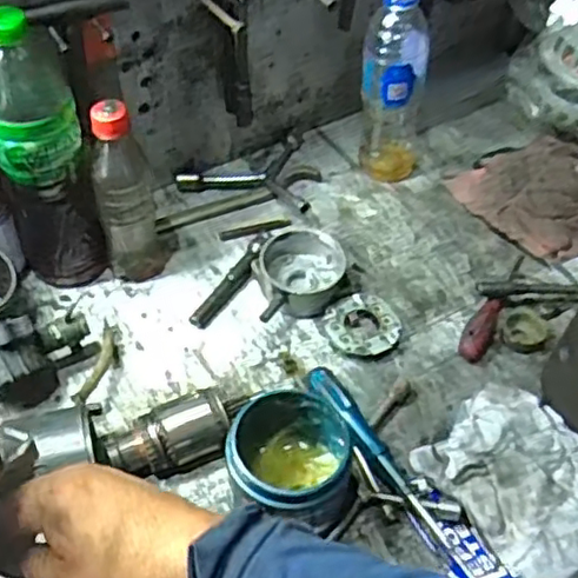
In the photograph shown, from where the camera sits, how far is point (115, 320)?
2.346ft

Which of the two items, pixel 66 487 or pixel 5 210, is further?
pixel 5 210

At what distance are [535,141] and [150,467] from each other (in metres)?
0.585

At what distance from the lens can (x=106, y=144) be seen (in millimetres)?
632

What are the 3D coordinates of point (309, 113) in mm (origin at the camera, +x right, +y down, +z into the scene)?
(22, -203, 892)

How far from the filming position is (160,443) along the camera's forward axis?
1.909ft

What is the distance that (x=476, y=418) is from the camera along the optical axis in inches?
25.56

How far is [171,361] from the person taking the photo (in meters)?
0.687

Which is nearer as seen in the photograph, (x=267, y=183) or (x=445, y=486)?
(x=445, y=486)

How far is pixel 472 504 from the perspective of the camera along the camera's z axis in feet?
1.916

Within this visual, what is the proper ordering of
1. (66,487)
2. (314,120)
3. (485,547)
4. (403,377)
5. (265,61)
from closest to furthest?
(66,487) → (485,547) → (403,377) → (265,61) → (314,120)

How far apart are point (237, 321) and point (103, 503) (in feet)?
1.184

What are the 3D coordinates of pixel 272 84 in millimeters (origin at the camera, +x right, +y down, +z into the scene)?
(-20, -220, 824)

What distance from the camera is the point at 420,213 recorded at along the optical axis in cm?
82.7

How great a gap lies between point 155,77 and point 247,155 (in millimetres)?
186

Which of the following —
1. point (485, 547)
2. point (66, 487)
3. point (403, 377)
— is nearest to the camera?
point (66, 487)

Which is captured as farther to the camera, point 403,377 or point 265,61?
point 265,61

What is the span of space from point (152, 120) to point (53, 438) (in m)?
0.365

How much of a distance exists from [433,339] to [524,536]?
21.1cm

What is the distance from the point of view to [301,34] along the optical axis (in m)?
0.801

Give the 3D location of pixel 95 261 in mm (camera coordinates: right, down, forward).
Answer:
(-193, -26, 732)

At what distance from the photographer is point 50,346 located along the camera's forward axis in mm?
640

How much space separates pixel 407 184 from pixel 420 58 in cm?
13.9
